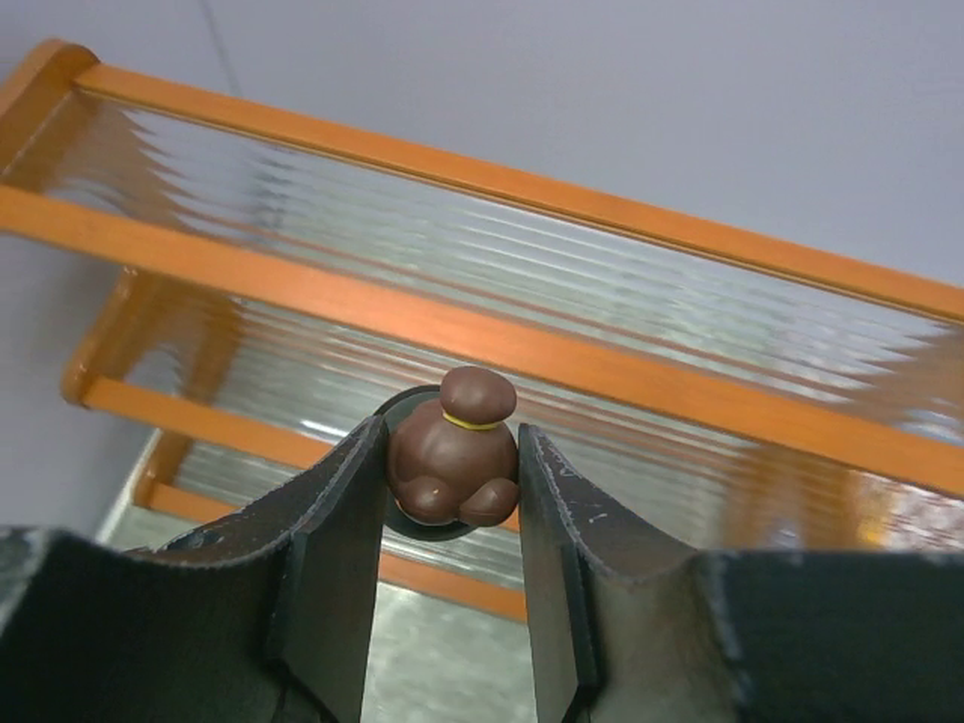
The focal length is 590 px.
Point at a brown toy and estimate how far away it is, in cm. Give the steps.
Position in the image: (454, 455)
Endpoints: (450, 373), (454, 520)
Span in pixels = √((454 - 450)² + (520 - 373)²) = 147 px
Physical span ≈ 3.1 cm
Depth = focal length · physical span / span in pixels = 590 · 3.1 / 147 = 12.4 cm
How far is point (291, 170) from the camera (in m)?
0.301
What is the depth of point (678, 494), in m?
0.527
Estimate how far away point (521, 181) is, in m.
0.288
